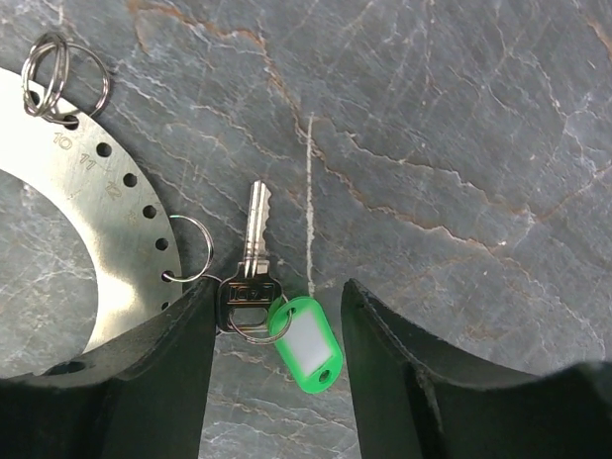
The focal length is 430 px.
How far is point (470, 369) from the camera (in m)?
0.073
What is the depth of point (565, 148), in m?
0.175
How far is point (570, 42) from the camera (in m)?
0.160
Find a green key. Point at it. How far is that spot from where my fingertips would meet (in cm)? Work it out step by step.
Where the fingertips would meet: pixel (278, 287), depth ≈ 15.0 cm
Green key: pixel (307, 345), depth ≈ 15.4 cm
Forward = object depth - fingertip depth = 15.4 - 15.0 = 0.4 cm
Right of the fingertips ≈ 1.0 cm
Down from the fingertips ≈ 2.2 cm
Distance = √(forward² + right² + down²) = √(0.4² + 1.0² + 2.2²) = 2.4 cm
